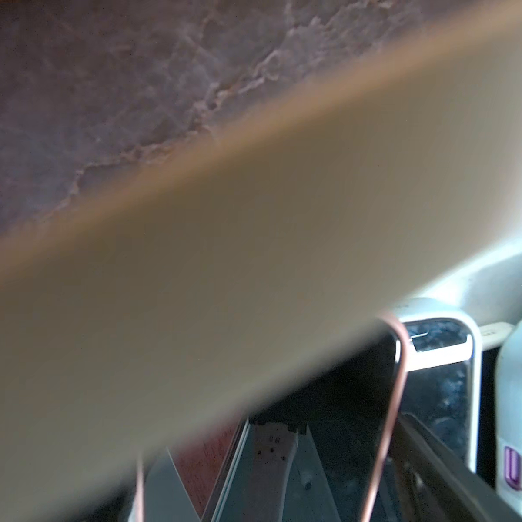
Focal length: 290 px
tool-frame up/down offset to the white-edged phone seen at (441, 394) (millimetres):
10 up
sensor-to-white-edged phone seen at (441, 394) distance (millimetres):
93
side shift to align with the white-edged phone seen at (441, 394) (millimetres):
56 right
